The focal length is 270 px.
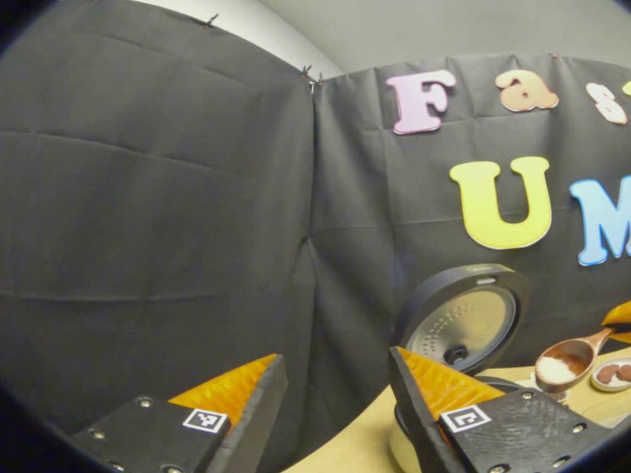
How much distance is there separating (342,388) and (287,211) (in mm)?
907

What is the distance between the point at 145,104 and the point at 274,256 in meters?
0.725

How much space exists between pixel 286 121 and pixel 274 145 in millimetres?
174

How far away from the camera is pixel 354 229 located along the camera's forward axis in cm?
101.8

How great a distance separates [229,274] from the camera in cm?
78.3

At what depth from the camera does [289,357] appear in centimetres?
91.5

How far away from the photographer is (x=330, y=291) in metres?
1.027

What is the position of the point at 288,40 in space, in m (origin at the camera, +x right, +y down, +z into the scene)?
(-0.333, -2.306, 2.042)

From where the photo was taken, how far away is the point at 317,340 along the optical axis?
1049 mm

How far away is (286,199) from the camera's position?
1024 millimetres

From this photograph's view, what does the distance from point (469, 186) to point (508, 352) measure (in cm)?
70.5

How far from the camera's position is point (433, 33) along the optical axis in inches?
65.50

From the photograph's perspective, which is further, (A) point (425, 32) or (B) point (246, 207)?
(A) point (425, 32)

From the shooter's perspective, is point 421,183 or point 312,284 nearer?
point 421,183

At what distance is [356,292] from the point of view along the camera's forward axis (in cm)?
97.6

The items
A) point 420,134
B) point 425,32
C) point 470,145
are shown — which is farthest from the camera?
point 425,32

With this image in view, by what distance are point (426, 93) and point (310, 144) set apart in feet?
2.010

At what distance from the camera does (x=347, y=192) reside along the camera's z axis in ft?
3.493

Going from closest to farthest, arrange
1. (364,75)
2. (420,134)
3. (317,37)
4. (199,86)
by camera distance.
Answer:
(199,86)
(420,134)
(364,75)
(317,37)

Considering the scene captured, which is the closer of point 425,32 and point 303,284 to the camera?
point 303,284

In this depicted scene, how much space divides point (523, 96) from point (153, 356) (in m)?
1.661

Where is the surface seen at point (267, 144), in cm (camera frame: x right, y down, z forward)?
(-19.4, -40.5, 96.8)

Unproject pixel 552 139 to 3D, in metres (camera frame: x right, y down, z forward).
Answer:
(0.891, -0.404, 0.634)
